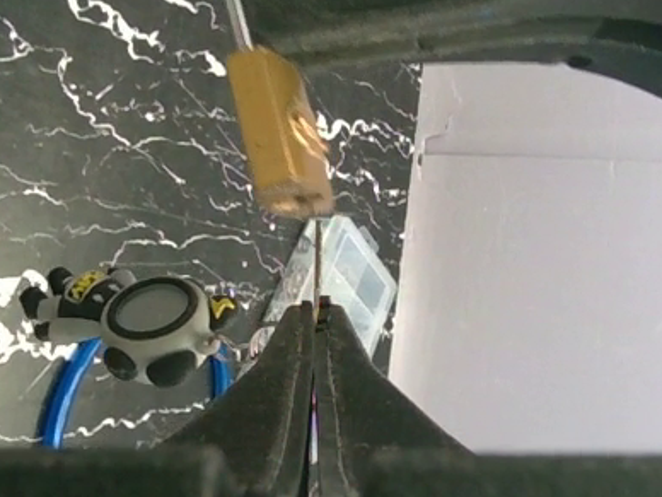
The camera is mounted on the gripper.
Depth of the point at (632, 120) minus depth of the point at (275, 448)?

27.8 inches.

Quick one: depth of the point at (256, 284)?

26.0 inches.

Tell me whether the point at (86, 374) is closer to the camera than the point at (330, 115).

Yes.

